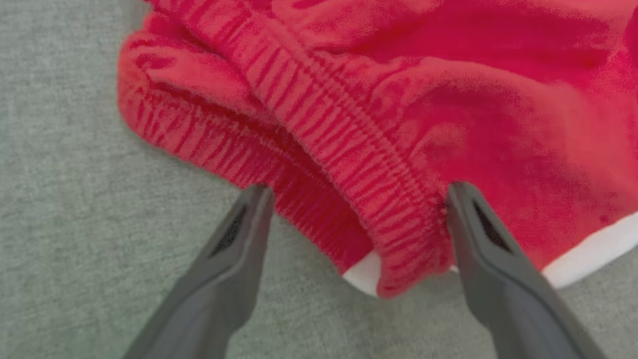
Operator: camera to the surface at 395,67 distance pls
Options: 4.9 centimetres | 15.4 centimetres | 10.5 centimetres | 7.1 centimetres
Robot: 10.5 centimetres
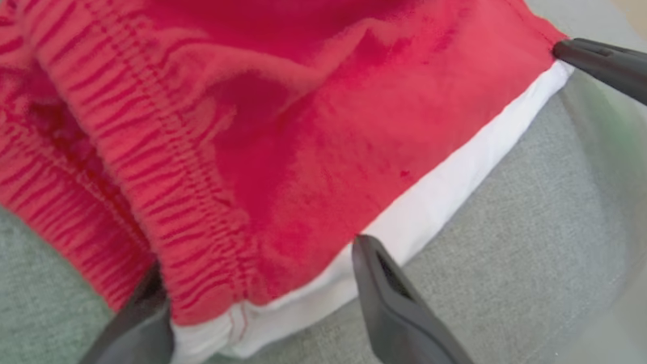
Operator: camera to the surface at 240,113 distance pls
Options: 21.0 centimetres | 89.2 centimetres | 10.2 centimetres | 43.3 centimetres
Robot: 10.2 centimetres
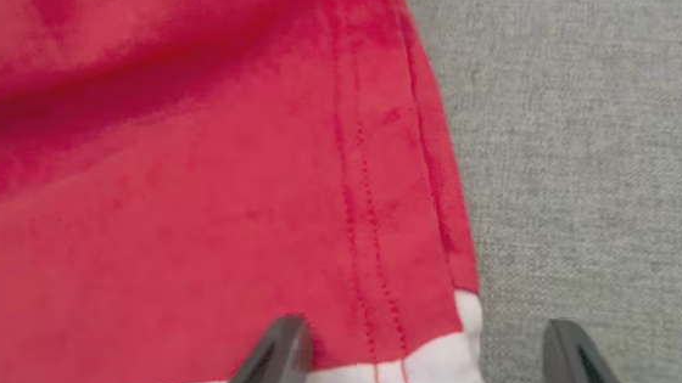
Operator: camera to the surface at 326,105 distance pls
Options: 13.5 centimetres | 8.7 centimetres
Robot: 13.5 centimetres
